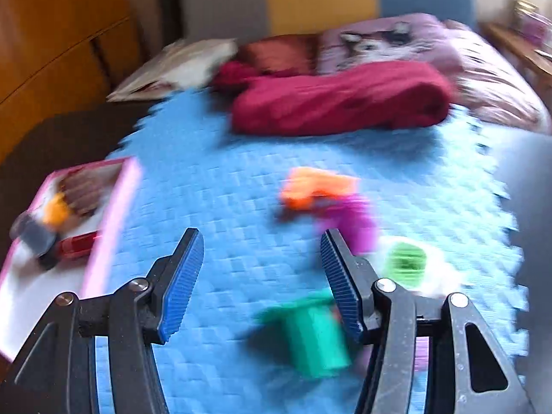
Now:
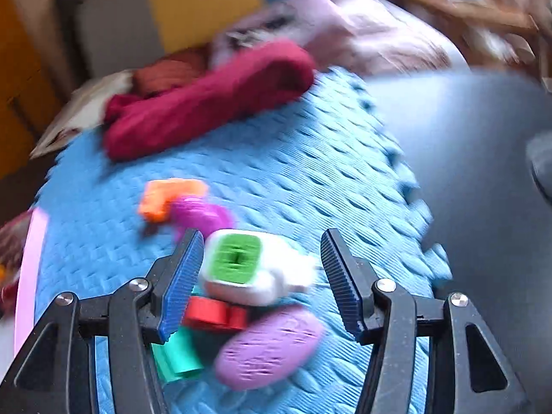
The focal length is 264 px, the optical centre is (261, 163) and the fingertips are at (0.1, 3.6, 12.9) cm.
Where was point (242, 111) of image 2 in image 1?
[382, 122]
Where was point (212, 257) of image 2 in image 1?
[386, 260]
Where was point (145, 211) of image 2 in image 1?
[288, 196]
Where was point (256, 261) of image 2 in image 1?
[423, 270]
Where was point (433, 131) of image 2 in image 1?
[531, 186]
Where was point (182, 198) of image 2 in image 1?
[342, 195]
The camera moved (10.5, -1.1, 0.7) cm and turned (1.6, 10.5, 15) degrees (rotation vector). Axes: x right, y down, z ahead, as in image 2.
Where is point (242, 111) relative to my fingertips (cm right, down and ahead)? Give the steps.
Match in image 1: (382, 122)
Lens distortion: too large to triangulate
Depth by eye ≈ 32.5 cm
Right of the camera = (x − centre x) × depth / focal length = (242 − 261) × 32.5 / 264 = -2.3 cm
Down from the camera = (y − centre y) × depth / focal length = (111 − 163) × 32.5 / 264 = -6.4 cm
Offset = (right, down, depth) − fingertips = (-2.3, -6.4, 32.5) − (0.1, 3.6, 12.9) = (-2.4, -10.0, 19.6) cm
Would the fingertips close on that exact spot? no
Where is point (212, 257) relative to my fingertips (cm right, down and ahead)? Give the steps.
Match in image 1: (386, 260)
Lens distortion: too large to triangulate
Depth by eye ≈ 16.6 cm
Right of the camera ≈ -3.3 cm
Down from the camera ≈ 6.3 cm
Offset = (right, down, depth) − fingertips = (-3.3, 6.3, 16.6) − (0.1, 3.6, 12.9) = (-3.4, 2.7, 3.7) cm
Would the fingertips close on that exact spot? no
